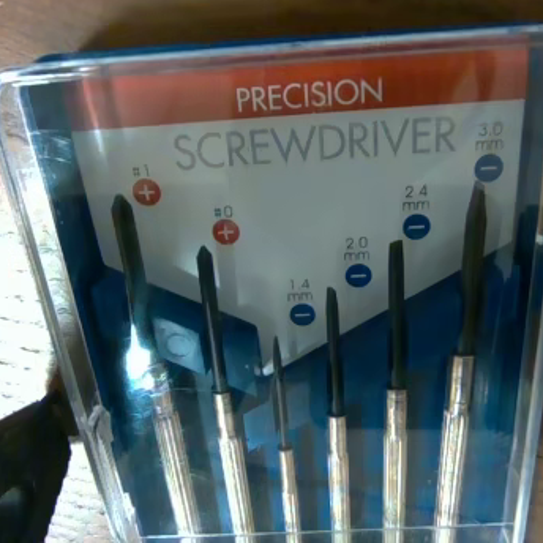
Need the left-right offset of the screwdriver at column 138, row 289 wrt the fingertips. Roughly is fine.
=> For the screwdriver at column 138, row 289: 0.03 meters left.
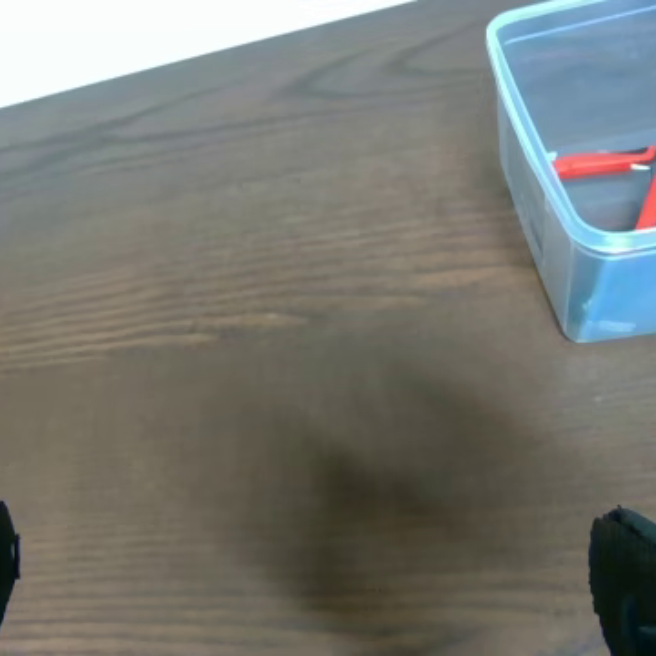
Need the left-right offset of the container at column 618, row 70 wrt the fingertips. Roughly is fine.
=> For the container at column 618, row 70: 0.20 meters right.
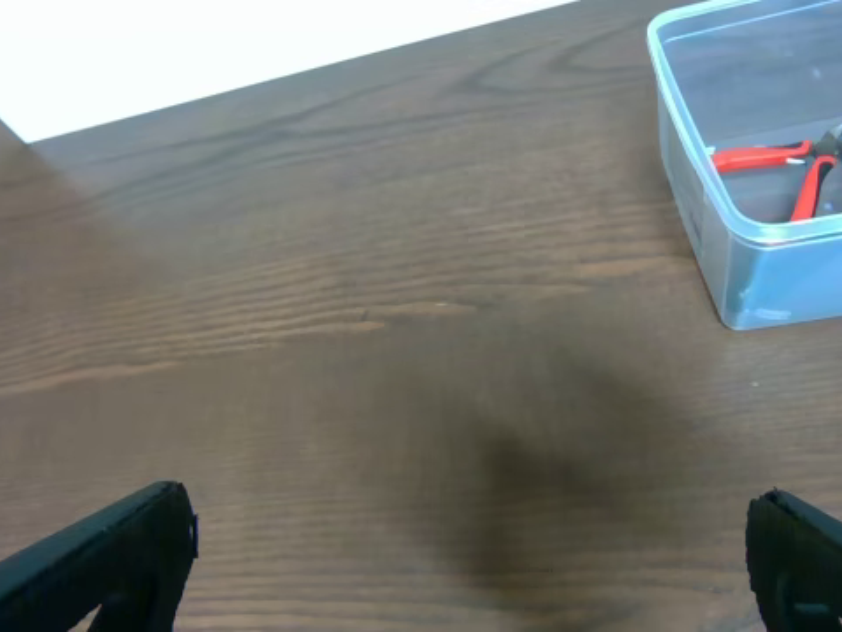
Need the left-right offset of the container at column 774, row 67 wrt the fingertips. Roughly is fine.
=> For the container at column 774, row 67: 0.20 meters right.
